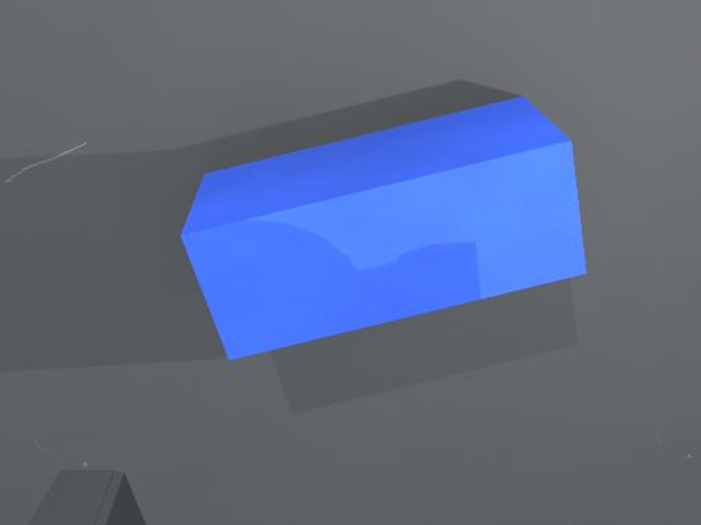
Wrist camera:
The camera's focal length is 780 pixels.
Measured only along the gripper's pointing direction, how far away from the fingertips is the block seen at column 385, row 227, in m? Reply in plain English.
Along the gripper's pointing direction, the block seen at column 385, row 227 lies ahead of the fingertips by 0.085 meters.
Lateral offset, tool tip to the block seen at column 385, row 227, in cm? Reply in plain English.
To be in line with the block seen at column 385, row 227, the fingertips should slide 1.0 centimeters to the left.
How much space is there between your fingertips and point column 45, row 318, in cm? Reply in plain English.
The distance from the fingertips to point column 45, row 318 is 17.6 centimeters.
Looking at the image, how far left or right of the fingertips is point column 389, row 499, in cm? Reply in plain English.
With respect to the gripper tips, the lateral displacement of point column 389, row 499 is 1.2 centimeters to the left.
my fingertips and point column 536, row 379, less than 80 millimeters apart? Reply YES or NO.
NO
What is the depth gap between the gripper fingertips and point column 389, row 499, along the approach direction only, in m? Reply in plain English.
The gripper's remaining advance to be level with point column 389, row 499 is 0.102 meters.
